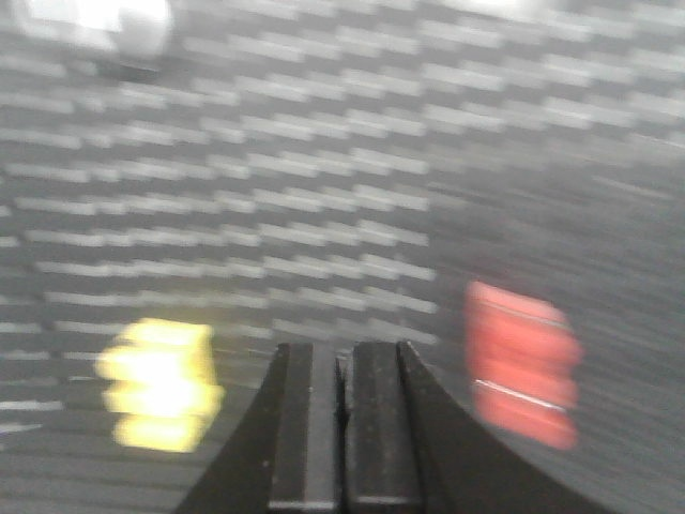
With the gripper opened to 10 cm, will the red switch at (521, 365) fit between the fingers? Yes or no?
Yes.

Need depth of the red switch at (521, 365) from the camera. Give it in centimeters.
~23.1 cm.

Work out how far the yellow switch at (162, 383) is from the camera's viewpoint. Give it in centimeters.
~23.8 cm.

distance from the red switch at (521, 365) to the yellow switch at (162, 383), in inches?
~6.2 in.

